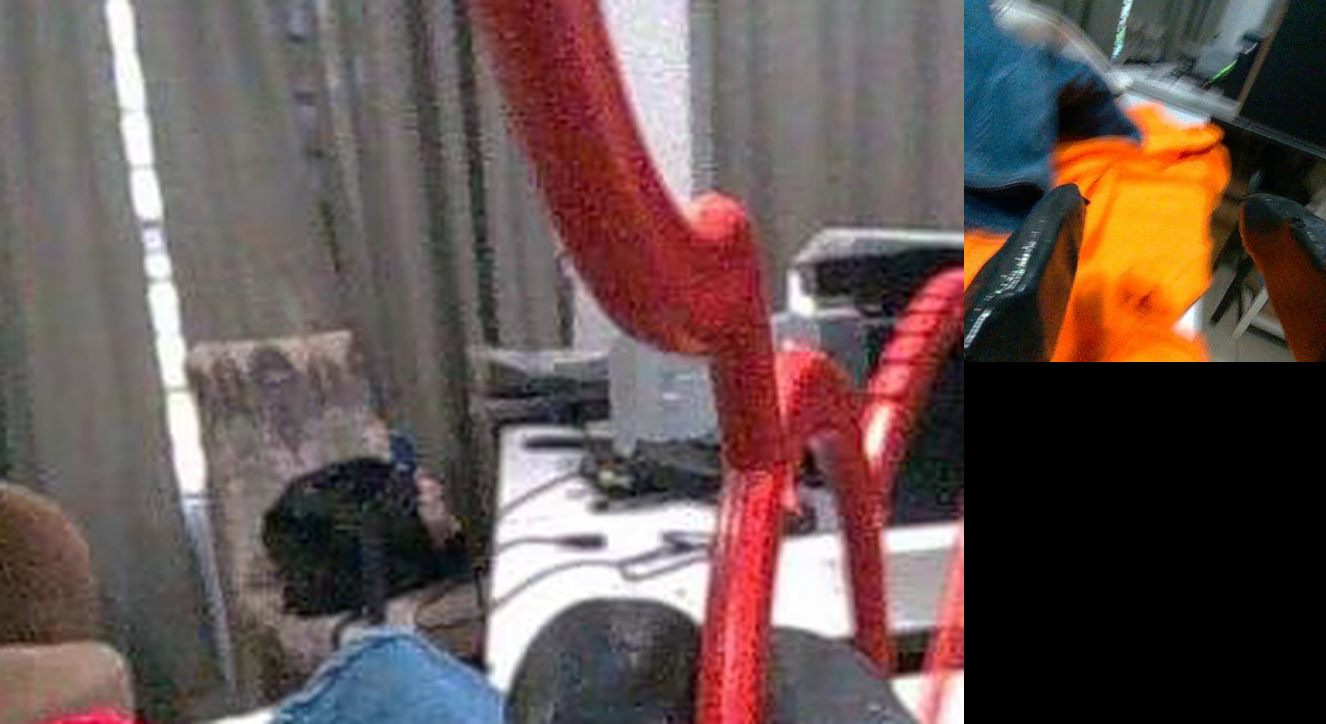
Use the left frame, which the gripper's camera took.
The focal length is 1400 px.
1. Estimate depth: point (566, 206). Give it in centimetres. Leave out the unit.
6.7
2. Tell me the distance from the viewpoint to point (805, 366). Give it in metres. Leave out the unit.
0.105
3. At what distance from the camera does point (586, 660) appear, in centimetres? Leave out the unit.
8.2
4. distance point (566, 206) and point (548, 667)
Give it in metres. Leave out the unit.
0.030
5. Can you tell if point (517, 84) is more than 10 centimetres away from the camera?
no
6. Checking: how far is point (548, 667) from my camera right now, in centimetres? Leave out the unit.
8.3
